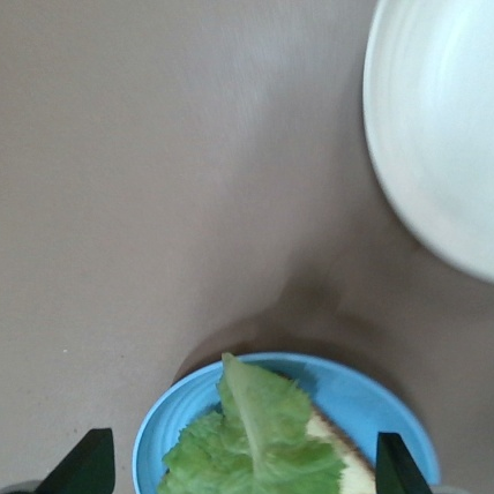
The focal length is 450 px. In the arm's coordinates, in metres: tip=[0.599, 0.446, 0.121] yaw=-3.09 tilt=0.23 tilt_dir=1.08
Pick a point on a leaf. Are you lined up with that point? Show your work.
Leaf: at (248, 481)
Going straight down, the gripper lands at: (282, 314)
Error right in the image ≈ -0.018 m
Error up in the image ≈ -0.098 m
Image right, in the arm's axes = (cos(yaw), sin(yaw)) = (cos(-3.09), sin(-3.09)) = (-0.999, -0.052)
Image up, in the arm's axes = (-sin(yaw), cos(yaw)) = (0.052, -0.999)
Move = error right * image right + error up * image up = -0.018 * (-0.999, -0.052) + (-0.098) * (0.052, -0.999) = (0.013, 0.099) m
Target = tip + move = (0.599, 0.446) + (0.013, 0.099) = (0.612, 0.545) m
Distance to move = sqrt(0.013^2 + 0.099^2) = 0.100 m
Lined up (within 0.02 m)? 0.100 >= 0.02, so no
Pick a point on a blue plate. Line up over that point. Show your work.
Blue plate: at (357, 403)
Going straight down, the gripper lands at: (282, 314)
Error right in the image ≈ 0.048 m
Error up in the image ≈ -0.056 m
Image right, in the arm's axes = (cos(yaw), sin(yaw)) = (cos(-3.09), sin(-3.09)) = (-0.999, -0.052)
Image up, in the arm's axes = (-sin(yaw), cos(yaw)) = (0.052, -0.999)
Move = error right * image right + error up * image up = 0.048 * (-0.999, -0.052) + (-0.056) * (0.052, -0.999) = (-0.051, 0.053) m
Target = tip + move = (0.599, 0.446) + (-0.051, 0.053) = (0.548, 0.499) m
Distance to move = sqrt((-0.051)^2 + 0.053^2) = 0.074 m
Lined up to begin with (within 0.02 m)? 0.074 >= 0.02, so no
